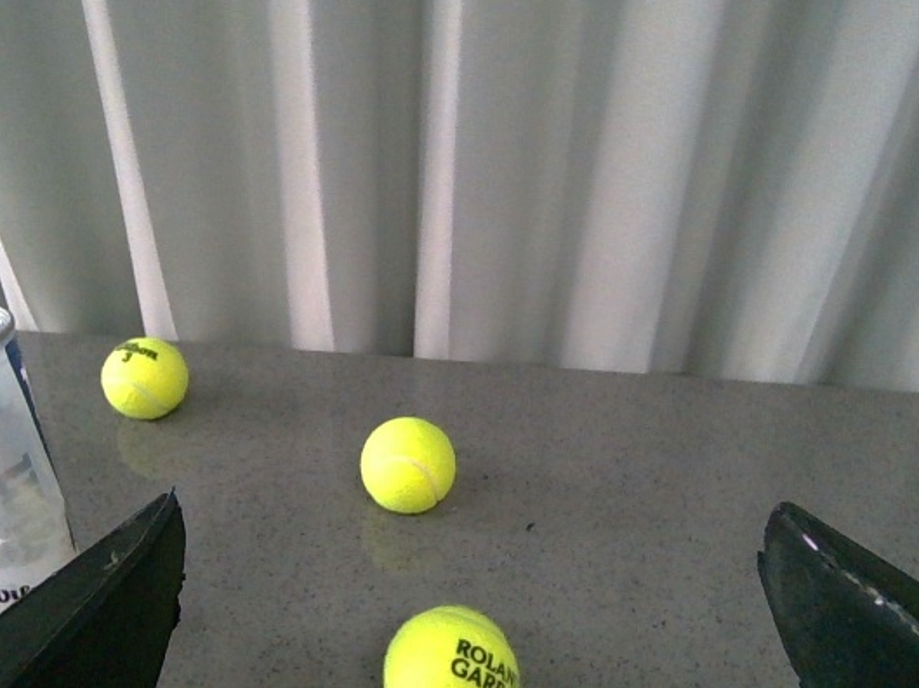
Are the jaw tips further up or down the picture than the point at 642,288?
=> The jaw tips are further down in the picture.
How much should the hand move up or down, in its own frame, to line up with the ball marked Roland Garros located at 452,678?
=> The TCP, moving up or down in the gripper's own frame to center on the ball marked Roland Garros located at 452,678, needs to go 20.8 centimeters down.
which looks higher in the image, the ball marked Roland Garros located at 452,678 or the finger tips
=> The finger tips are higher in the image.
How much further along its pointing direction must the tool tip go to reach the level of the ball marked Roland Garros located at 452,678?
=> The ball marked Roland Garros located at 452,678 is 12.1 centimeters ahead.
